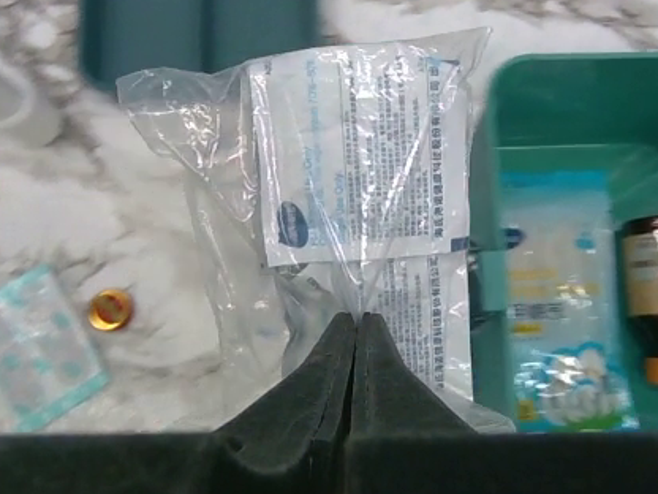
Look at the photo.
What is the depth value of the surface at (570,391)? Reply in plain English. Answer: Along the camera's viewing axis, the surface at (570,391) is 358 mm out.
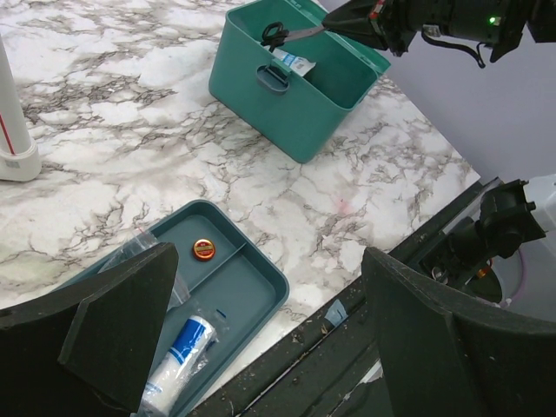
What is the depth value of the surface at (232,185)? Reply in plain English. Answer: Along the camera's viewing axis, the surface at (232,185) is 465 mm out.
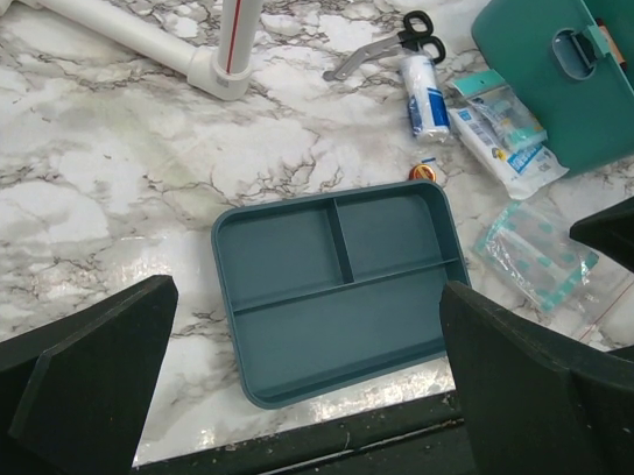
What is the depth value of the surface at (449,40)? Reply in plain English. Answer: Along the camera's viewing axis, the surface at (449,40) is 493 mm out.
